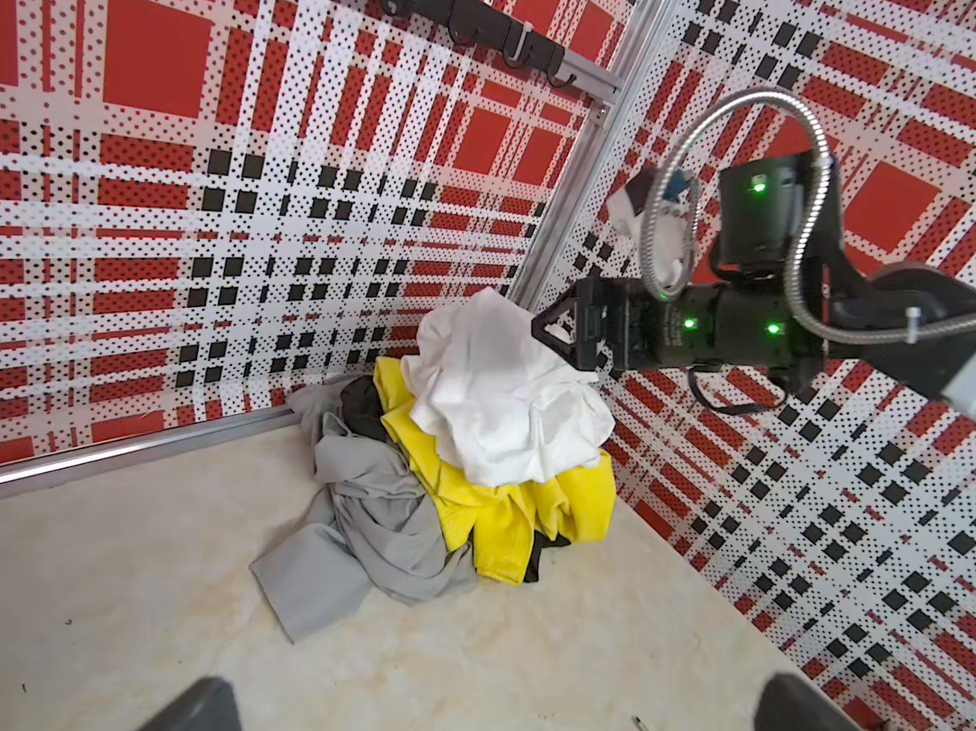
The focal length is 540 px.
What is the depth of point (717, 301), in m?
0.368
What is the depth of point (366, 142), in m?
0.561
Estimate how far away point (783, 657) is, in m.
0.706
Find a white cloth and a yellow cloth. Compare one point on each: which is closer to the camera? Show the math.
White cloth: pixel (514, 412), depth ~ 55.9 cm
Yellow cloth: pixel (568, 507), depth ~ 64.6 cm
Comparison: 55.9 < 64.6
Closer to the camera: white cloth
